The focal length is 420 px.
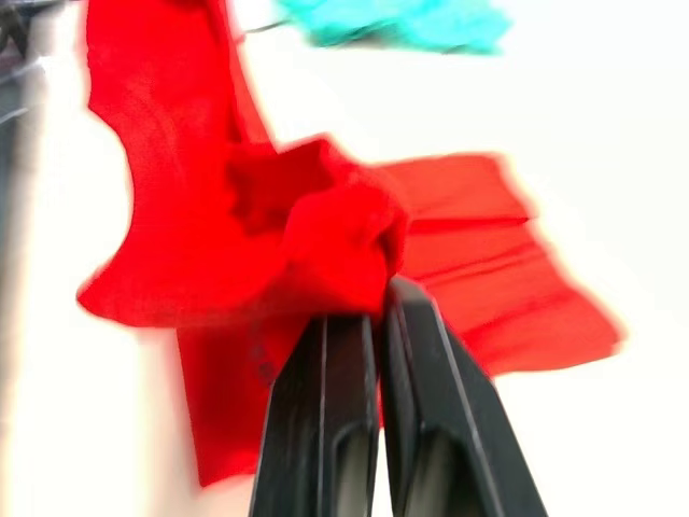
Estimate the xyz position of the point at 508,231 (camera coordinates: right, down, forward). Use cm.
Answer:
(11.2, -1.7, 29.0)

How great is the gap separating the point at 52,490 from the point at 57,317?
87mm

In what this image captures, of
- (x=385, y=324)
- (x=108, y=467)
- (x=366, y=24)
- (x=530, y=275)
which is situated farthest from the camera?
(x=366, y=24)

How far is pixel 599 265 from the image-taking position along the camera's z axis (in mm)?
277

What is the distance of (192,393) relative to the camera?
20.0 cm

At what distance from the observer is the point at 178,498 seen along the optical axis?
178 millimetres

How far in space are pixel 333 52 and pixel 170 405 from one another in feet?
1.291

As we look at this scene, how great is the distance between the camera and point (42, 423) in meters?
0.194

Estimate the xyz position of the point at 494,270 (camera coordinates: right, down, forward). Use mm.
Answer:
(95, 10, 268)

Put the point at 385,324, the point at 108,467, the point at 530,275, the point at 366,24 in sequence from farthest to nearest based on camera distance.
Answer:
the point at 366,24 > the point at 530,275 > the point at 108,467 > the point at 385,324

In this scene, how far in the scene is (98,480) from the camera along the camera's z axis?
0.181 m

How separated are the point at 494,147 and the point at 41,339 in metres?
0.346

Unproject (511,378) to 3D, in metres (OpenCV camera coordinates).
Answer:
(0.088, 0.065, 0.221)

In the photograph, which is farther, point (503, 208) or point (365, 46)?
point (365, 46)

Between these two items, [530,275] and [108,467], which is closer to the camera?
[108,467]

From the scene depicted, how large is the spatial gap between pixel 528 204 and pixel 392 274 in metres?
0.267

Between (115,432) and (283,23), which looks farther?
(283,23)

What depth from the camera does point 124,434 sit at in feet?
0.633

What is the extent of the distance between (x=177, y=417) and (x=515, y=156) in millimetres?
311

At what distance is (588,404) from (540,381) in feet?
0.080

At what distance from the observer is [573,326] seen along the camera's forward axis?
9.60 inches

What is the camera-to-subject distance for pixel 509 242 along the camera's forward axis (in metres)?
0.284

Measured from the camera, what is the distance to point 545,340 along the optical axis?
0.237 m
